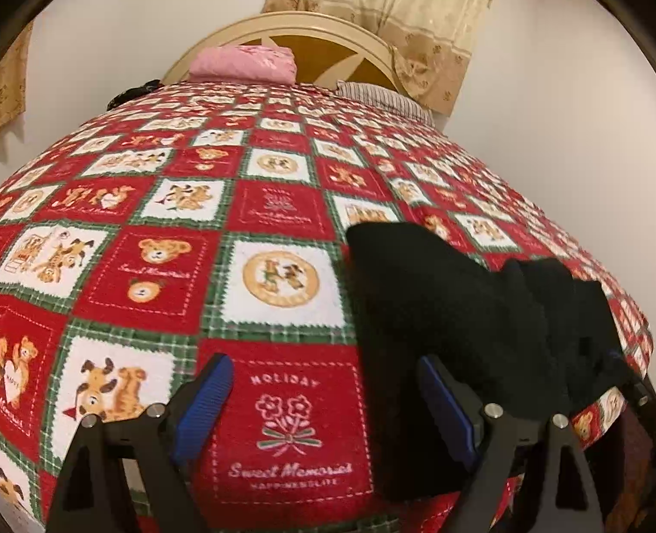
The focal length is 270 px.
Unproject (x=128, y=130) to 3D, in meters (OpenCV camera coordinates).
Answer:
(-0.376, -0.269, 0.346)

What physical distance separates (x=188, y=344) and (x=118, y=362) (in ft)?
0.142

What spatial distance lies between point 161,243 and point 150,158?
19.5 centimetres

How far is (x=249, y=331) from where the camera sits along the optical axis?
0.137m

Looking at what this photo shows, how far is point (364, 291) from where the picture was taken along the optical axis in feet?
0.536

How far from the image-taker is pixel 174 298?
13.7cm

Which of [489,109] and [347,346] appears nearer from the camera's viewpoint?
[347,346]

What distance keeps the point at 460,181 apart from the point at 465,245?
31.2 cm

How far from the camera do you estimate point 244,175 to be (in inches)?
10.70

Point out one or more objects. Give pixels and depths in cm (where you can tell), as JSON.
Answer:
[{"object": "striped pillow", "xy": [383, 98], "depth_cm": 128.2}, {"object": "pink pillow", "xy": [244, 63], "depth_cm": 98.8}, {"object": "cream headboard", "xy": [331, 38]}]

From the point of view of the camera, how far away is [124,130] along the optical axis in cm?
34.7

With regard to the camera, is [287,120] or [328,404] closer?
[328,404]

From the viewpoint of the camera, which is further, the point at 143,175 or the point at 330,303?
the point at 143,175

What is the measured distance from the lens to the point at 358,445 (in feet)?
0.343

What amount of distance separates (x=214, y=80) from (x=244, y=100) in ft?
2.072

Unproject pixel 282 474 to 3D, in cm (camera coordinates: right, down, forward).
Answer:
(-2.0, 9.0, 8.7)

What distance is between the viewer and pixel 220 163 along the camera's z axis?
0.935 feet

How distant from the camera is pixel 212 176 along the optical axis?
258mm
